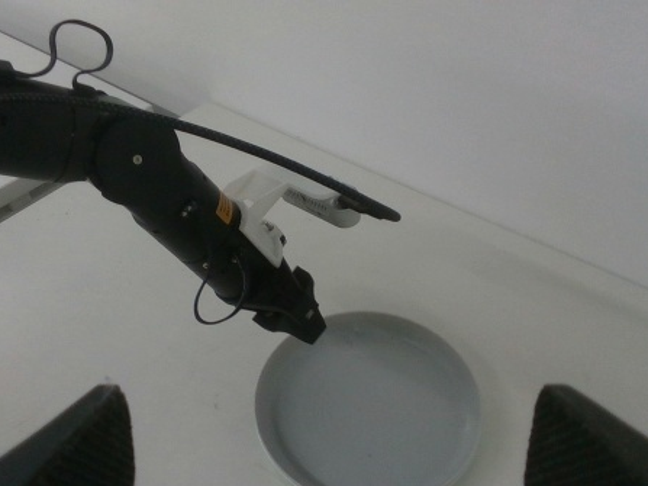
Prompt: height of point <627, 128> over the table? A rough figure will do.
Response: about 16 cm

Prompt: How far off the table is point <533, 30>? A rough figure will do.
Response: about 22 cm

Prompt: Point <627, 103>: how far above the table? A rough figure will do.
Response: about 18 cm

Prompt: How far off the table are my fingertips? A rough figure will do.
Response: about 37 cm

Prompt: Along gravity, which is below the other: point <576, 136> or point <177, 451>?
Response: point <177, 451>

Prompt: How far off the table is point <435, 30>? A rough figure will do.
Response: about 20 cm

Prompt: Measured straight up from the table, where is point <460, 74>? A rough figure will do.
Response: about 16 cm

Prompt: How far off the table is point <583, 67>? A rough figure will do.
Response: about 20 cm

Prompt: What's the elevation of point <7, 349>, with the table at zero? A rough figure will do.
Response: about 0 cm

